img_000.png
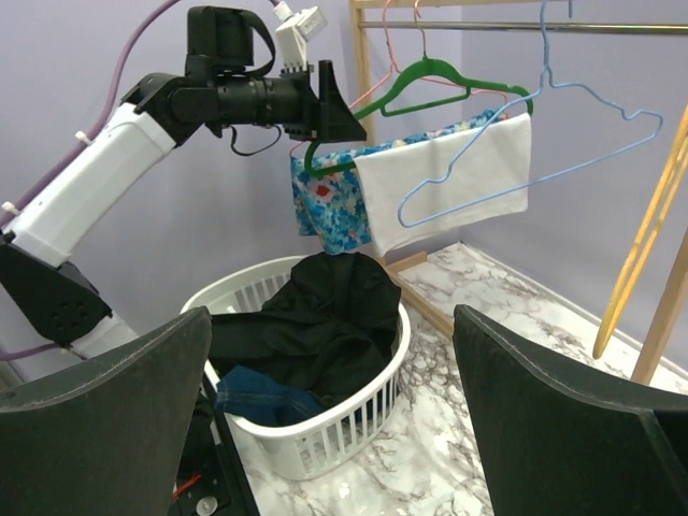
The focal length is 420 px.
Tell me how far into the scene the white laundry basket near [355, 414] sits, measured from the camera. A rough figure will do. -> 0.60 m
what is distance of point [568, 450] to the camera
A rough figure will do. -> 0.07 m
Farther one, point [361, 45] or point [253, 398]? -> Point [361, 45]
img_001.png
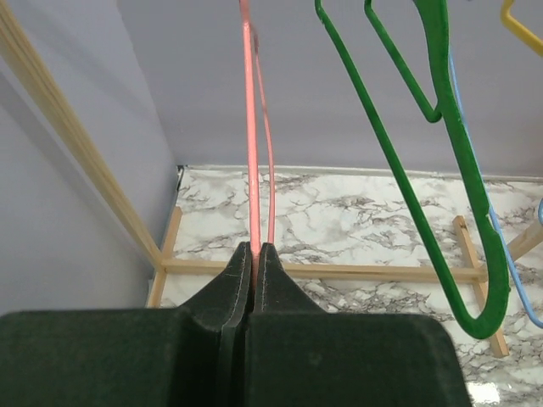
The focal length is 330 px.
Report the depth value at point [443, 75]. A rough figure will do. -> 0.21 m
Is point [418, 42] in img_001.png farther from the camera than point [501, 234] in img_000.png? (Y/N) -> N
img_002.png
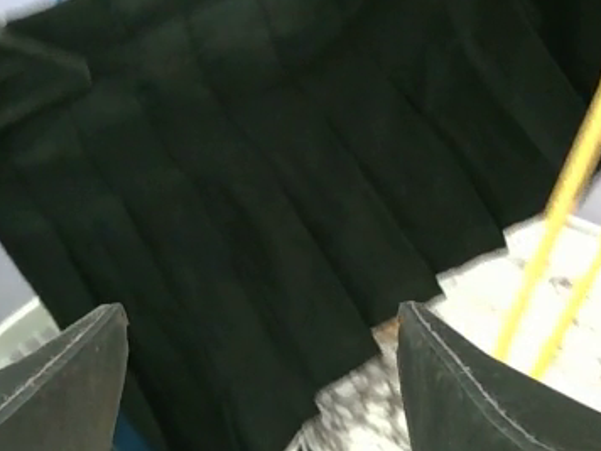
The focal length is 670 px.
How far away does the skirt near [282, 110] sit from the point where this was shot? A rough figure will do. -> 0.41 m
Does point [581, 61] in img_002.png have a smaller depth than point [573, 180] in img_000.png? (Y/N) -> Y
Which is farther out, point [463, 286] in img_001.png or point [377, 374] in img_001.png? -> Point [463, 286] in img_001.png
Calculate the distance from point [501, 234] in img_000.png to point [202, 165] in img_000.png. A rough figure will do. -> 0.70 m
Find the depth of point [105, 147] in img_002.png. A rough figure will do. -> 0.39 m
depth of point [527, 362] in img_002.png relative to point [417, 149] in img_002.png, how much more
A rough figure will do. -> 0.28 m
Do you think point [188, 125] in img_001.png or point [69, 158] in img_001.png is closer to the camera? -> Point [69, 158] in img_001.png
